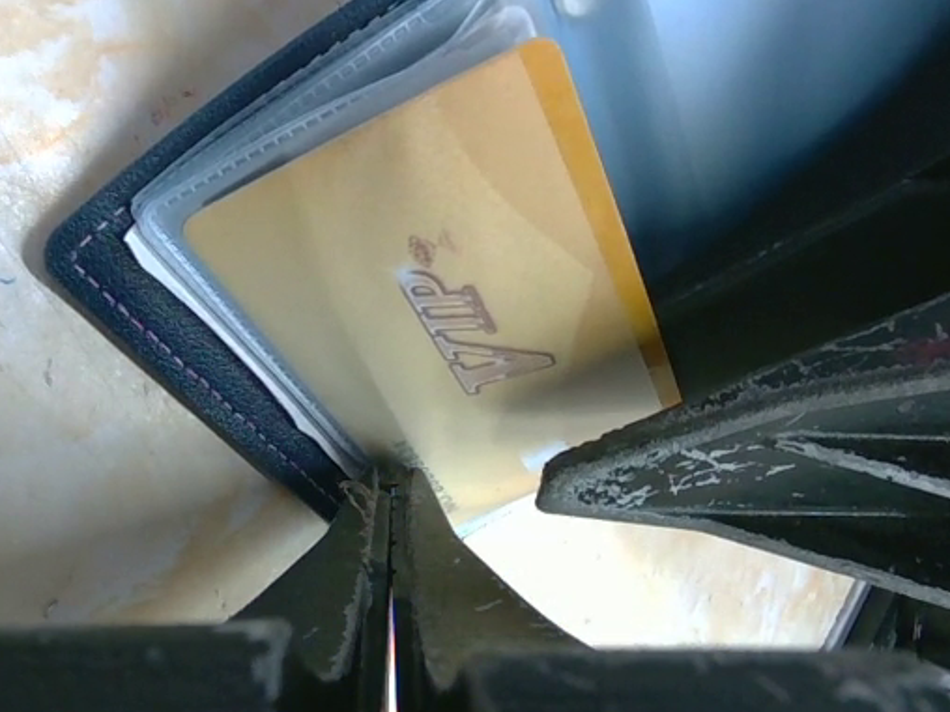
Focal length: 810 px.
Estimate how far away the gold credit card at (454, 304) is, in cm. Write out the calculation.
Actual size ≈ 5.4 cm
Edge pixels: (303, 383), (620, 218)
Size in pixels = √((620 − 303)² + (383 − 218)²) = 357 px
Depth = focal length × actual size ÷ size in pixels = 810 × 5.4 ÷ 357 = 12.3 cm
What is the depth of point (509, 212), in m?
0.112
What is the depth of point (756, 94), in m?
0.127
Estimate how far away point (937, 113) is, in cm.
11.8
